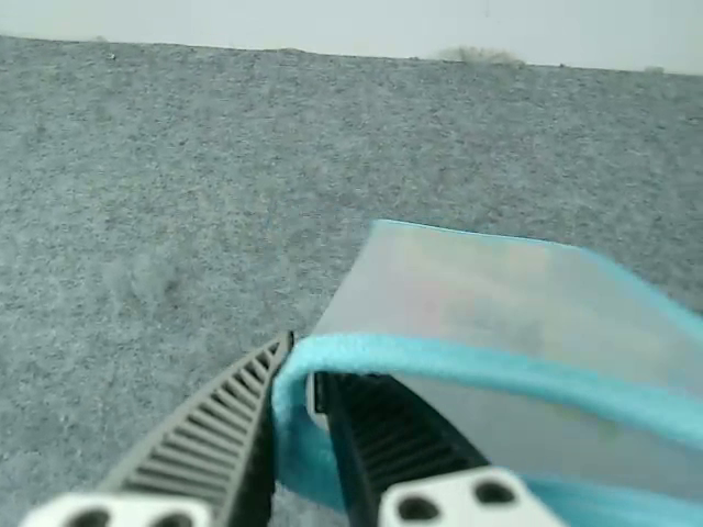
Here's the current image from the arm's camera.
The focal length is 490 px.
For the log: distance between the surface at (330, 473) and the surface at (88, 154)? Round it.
Approximately 0.32 meters
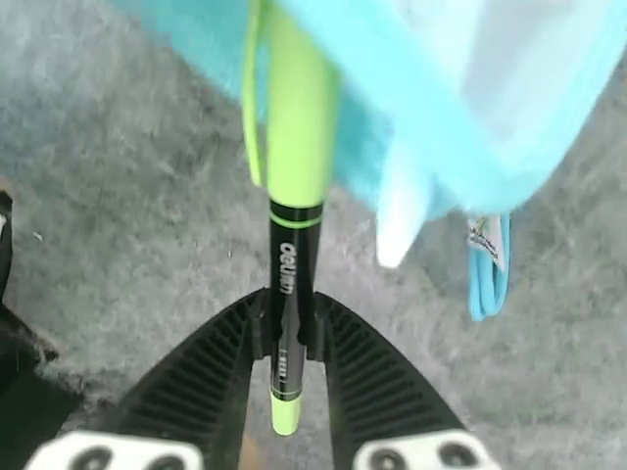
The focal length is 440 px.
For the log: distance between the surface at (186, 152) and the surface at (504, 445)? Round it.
Approximately 0.25 meters
